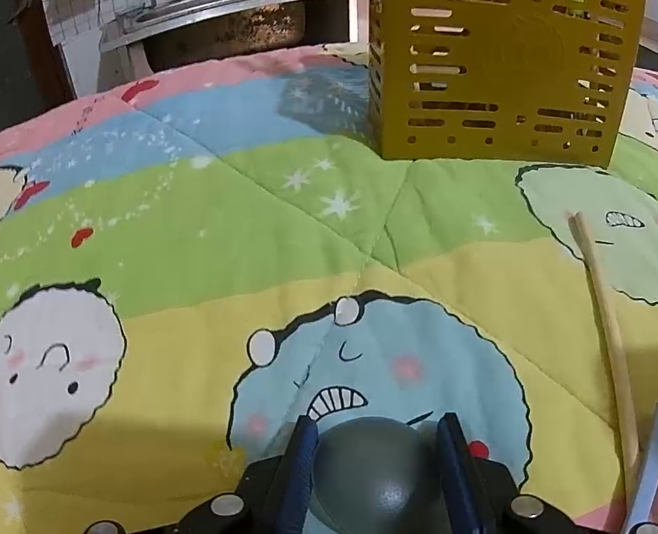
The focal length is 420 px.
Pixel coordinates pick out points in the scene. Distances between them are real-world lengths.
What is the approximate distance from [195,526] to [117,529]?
0.64 inches

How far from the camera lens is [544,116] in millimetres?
209

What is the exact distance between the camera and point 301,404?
0.129m

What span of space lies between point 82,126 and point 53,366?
265 mm

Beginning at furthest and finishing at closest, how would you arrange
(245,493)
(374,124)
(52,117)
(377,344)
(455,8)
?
(52,117)
(374,124)
(455,8)
(377,344)
(245,493)

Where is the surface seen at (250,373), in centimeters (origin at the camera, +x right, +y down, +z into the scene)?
(-2.7, 3.5, 13.9)

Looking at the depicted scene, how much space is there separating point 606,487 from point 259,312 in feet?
0.445

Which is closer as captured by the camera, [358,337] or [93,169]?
[358,337]

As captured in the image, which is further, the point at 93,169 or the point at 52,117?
the point at 52,117

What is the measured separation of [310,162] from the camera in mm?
230

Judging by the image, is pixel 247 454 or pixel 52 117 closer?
pixel 247 454

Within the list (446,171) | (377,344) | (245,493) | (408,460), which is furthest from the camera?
(446,171)

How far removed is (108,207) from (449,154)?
19.7cm

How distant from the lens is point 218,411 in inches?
5.09

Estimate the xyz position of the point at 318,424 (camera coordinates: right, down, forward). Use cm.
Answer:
(-0.4, 4.8, 12.3)

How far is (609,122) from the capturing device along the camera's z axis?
8.16 inches

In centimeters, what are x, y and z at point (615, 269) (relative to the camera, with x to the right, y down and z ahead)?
(12.7, -0.3, 15.8)

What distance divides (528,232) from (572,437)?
97mm

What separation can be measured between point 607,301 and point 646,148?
189mm

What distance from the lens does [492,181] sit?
206 mm

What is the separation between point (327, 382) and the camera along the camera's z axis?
0.134 m

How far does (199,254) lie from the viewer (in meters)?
0.184

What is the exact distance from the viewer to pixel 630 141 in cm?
24.7
